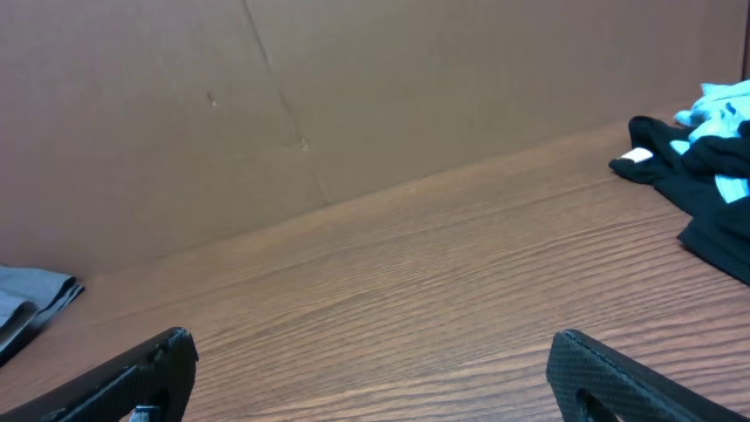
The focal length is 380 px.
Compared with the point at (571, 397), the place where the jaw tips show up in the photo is higher.
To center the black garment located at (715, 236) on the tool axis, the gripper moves 27.9 centimetres to the right and 7.6 centimetres down.
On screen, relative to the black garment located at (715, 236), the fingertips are lower.
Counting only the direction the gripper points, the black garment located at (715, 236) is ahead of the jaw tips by 20.1 centimetres.
